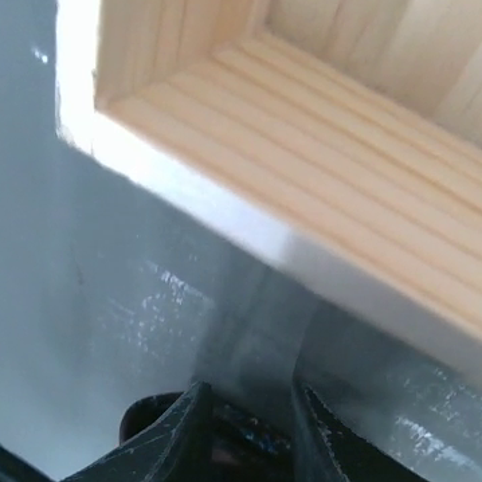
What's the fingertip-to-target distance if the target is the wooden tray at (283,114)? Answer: 91 mm
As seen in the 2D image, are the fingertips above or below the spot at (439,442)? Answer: above
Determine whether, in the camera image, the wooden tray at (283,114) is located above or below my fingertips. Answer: above
